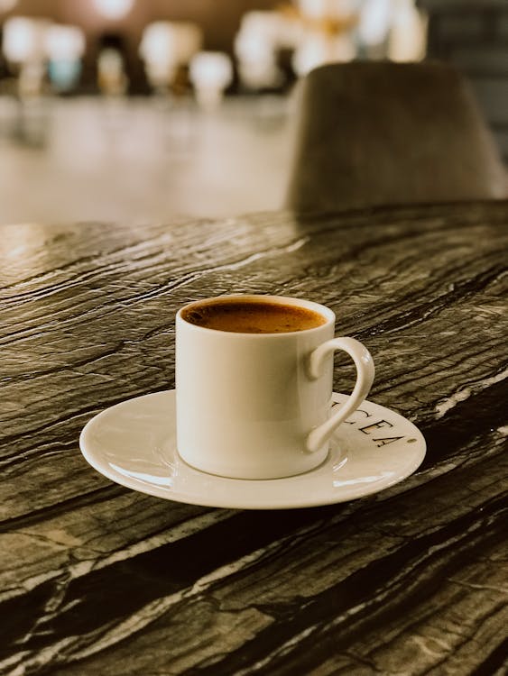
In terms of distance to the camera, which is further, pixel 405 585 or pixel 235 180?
pixel 235 180

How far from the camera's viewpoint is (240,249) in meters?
0.94

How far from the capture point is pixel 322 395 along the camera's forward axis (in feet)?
1.44

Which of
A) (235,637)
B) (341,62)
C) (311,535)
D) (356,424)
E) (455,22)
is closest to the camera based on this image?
(235,637)

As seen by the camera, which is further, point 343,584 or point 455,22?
point 455,22

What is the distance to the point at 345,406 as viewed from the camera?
419mm

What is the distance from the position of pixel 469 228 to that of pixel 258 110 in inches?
167

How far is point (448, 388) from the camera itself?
557 mm

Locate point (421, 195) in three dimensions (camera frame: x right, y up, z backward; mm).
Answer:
(312, 266, -1613)

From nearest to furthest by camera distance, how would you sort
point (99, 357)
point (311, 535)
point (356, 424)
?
point (311, 535)
point (356, 424)
point (99, 357)

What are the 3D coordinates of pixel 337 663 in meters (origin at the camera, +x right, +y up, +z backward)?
(0.03, -0.11, -0.29)

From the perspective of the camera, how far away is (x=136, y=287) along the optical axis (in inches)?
30.8

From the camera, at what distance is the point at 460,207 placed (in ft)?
3.99

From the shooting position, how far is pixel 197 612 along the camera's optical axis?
1.03 feet

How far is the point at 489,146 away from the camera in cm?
164

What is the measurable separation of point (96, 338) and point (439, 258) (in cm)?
44

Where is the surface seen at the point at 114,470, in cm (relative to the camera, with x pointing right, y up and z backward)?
(-6, -6, -40)

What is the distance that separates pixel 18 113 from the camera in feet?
14.9

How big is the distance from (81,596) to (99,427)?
0.45ft

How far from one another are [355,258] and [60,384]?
0.46 meters

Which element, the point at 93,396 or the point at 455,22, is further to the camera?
the point at 455,22

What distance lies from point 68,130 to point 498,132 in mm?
2289

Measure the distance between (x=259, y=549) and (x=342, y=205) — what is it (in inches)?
50.8
